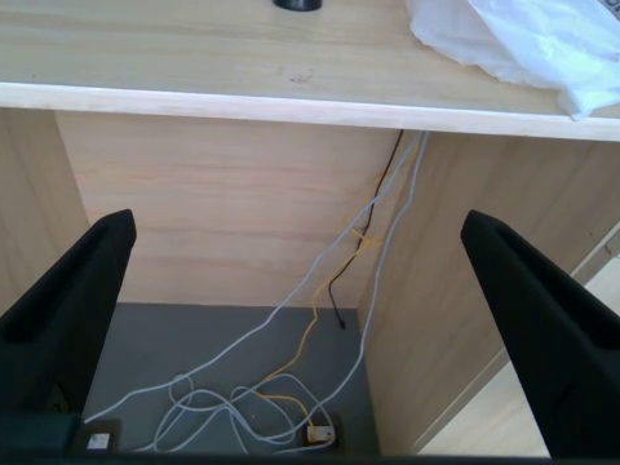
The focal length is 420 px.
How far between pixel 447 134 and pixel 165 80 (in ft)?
2.06

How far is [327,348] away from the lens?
125.8 cm

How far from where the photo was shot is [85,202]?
3.250 ft

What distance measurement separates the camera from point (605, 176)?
491 mm

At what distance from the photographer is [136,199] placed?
1.00 metres

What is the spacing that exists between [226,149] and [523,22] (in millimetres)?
682

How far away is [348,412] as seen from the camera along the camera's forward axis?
1.15 m

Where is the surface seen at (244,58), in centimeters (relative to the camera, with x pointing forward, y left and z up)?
(36.3, 5.4, 14.4)

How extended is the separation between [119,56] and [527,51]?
30.7 centimetres

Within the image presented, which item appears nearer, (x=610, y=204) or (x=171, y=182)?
(x=610, y=204)

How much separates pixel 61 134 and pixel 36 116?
8.7 centimetres

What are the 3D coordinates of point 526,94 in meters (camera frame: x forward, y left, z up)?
(0.367, -0.172, 0.109)

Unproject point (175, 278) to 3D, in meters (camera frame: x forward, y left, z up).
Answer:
(1.212, 0.382, -0.133)

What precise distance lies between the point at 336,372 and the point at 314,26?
985 millimetres

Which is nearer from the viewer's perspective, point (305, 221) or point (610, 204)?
point (610, 204)

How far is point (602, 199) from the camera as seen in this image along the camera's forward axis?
49.3cm

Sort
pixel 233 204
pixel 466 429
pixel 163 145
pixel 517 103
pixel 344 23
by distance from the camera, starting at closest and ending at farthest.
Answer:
pixel 517 103 → pixel 344 23 → pixel 466 429 → pixel 163 145 → pixel 233 204

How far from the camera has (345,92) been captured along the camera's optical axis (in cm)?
33.8

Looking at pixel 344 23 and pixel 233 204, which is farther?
pixel 233 204

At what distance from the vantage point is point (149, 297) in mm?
1265

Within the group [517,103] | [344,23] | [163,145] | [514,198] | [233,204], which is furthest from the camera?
[233,204]

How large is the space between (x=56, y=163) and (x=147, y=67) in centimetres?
64.8

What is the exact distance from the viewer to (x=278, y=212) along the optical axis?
1059mm
